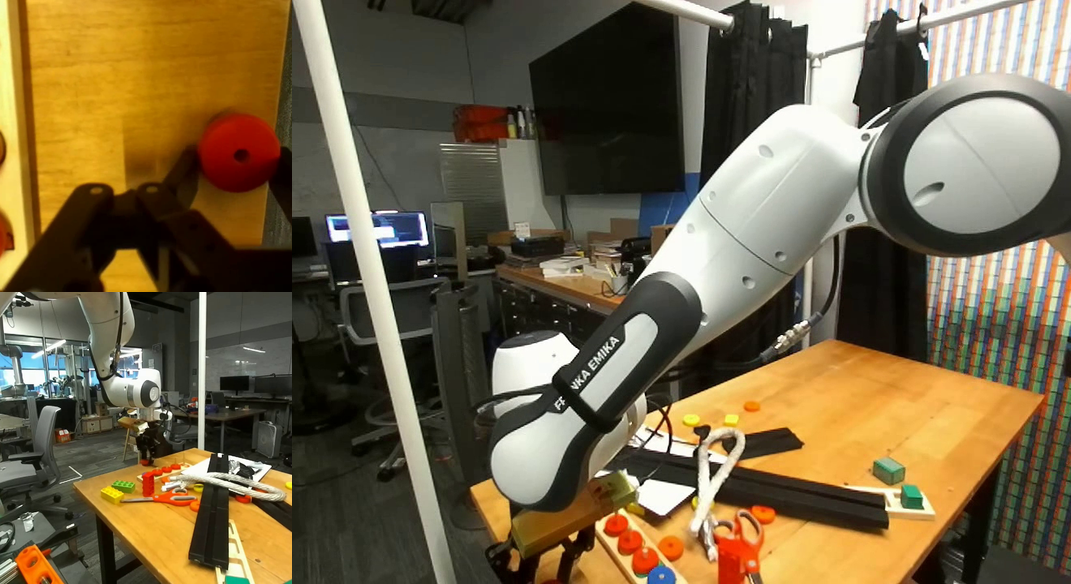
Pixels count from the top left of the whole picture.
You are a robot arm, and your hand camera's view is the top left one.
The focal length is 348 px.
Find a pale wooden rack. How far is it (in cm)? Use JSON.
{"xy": [10, 107], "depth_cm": 14.5}
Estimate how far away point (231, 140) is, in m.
0.149
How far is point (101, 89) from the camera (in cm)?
15.7
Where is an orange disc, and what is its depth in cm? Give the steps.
Position in the image: (239, 147)
Edges: (199, 159), (279, 144)
Apparent span = sqrt((279 - 199)^2 + (159 - 144)^2) = 81 px
Actual span ≈ 3.5 cm
Distance = focal length * actual span / apparent span = 348 * 3.5 / 81 = 15.0 cm
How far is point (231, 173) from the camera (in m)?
0.153
